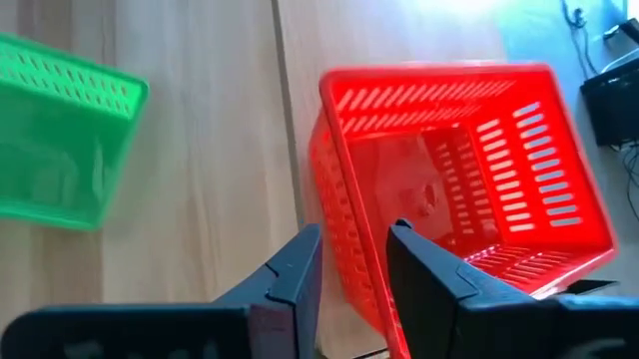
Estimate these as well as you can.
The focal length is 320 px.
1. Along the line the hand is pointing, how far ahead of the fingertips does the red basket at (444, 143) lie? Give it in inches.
Looks like 4.6in.
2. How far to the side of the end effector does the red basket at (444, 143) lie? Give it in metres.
Just about 0.069m to the right.
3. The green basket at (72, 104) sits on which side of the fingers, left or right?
Left.
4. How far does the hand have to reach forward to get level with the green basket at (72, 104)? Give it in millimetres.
Approximately 172mm.
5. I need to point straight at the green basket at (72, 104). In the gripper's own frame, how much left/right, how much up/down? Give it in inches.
It's 8.6in to the left and 0.8in up.
